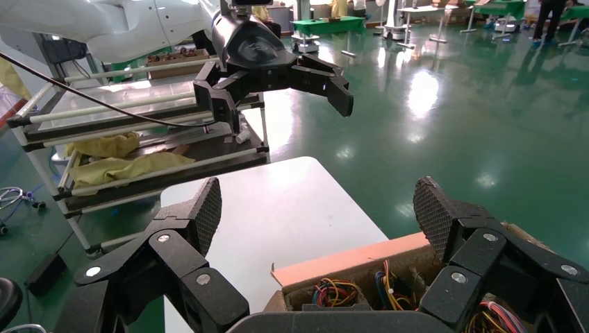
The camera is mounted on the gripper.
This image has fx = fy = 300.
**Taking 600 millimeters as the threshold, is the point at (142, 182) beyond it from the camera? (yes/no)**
yes

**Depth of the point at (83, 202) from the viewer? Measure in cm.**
137.2 centimeters

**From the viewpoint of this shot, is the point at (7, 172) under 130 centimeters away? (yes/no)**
no

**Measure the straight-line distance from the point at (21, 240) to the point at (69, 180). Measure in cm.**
74.9 centimeters

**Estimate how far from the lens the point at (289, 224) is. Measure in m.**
0.827 meters

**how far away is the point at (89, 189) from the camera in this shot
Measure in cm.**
134.4 centimeters

